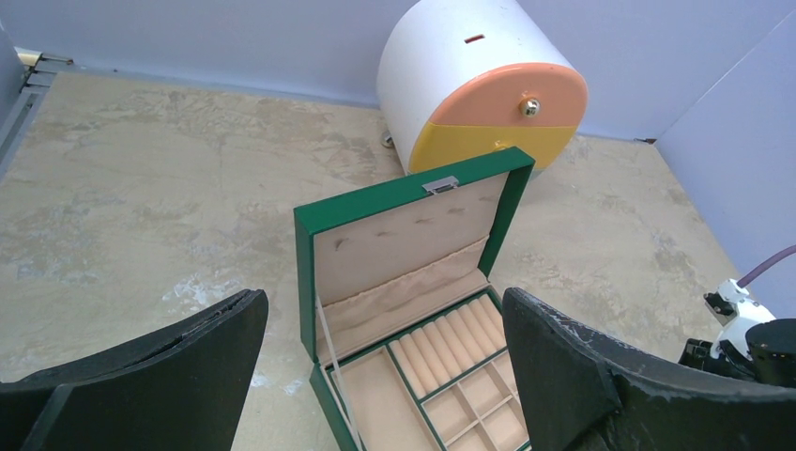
**how far till the fingertips are even with the green box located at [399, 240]
A: 219 mm
B: 433 mm
C: 156 mm
D: 308 mm**
C

**How much left-right adjustment before the fingers are lined up with the green box? Roughly is fine.**
4 mm right

